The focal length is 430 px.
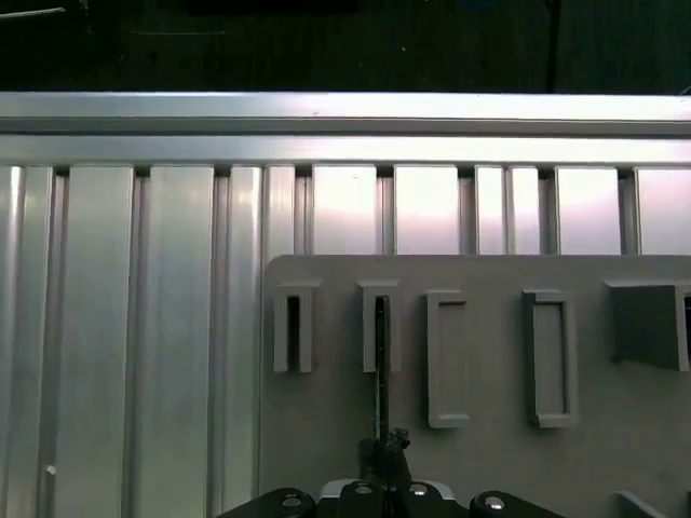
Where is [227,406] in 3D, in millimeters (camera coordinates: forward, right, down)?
(200, -55, 66)

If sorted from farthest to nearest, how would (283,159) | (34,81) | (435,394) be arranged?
(34,81) > (283,159) > (435,394)

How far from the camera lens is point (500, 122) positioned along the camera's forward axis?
209mm

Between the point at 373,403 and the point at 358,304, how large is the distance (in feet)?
0.148

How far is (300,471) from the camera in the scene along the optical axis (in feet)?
0.636

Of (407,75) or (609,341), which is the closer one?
(609,341)

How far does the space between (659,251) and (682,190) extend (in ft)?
0.109

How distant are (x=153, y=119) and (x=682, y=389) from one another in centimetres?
28.1

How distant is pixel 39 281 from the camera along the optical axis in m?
0.201

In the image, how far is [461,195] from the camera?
209 millimetres

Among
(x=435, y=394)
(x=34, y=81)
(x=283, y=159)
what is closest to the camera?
(x=435, y=394)

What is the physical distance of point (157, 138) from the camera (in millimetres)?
205

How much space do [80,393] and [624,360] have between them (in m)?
0.255

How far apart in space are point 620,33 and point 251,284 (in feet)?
4.109

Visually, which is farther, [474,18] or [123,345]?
[474,18]

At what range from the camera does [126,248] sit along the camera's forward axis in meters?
0.202

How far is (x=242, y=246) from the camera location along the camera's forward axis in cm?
20.4

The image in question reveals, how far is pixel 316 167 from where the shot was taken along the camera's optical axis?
206 mm

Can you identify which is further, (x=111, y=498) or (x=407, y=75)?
(x=407, y=75)

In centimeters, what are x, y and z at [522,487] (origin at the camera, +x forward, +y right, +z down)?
(19.4, 8.2, 10.2)

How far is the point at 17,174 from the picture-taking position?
0.203m

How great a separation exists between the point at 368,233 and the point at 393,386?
0.236 feet

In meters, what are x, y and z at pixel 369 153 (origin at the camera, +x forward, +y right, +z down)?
(0.207, 0.012, -0.054)
